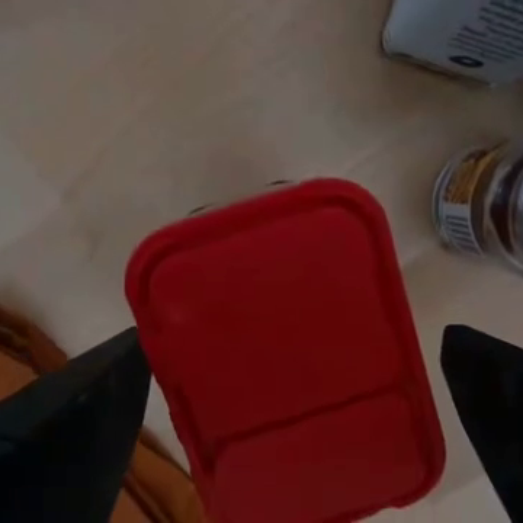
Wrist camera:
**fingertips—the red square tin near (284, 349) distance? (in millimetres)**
28 mm

